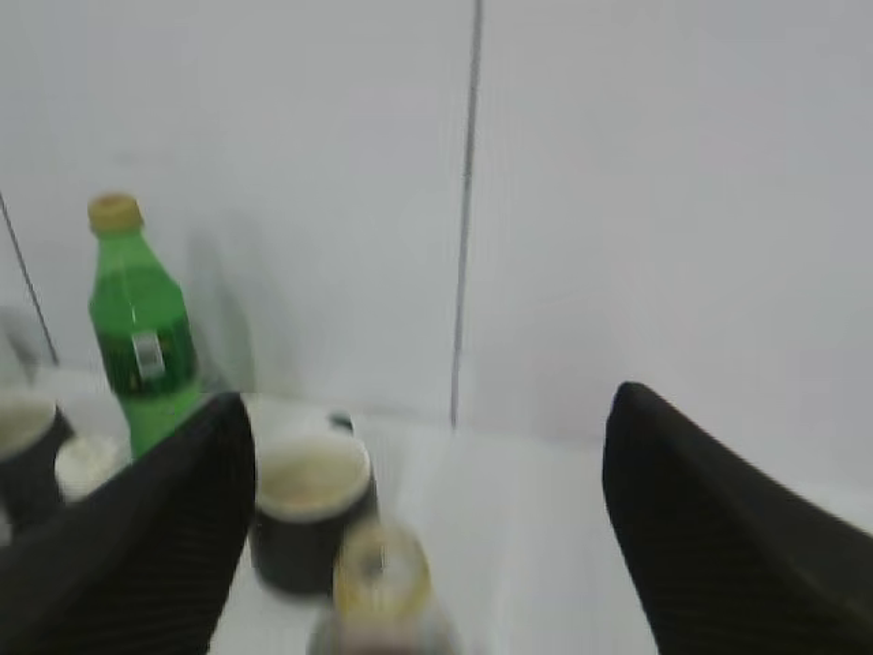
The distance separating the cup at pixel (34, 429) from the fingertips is 435 mm.
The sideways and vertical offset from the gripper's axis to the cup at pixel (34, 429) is 264 mm left and 193 mm down.
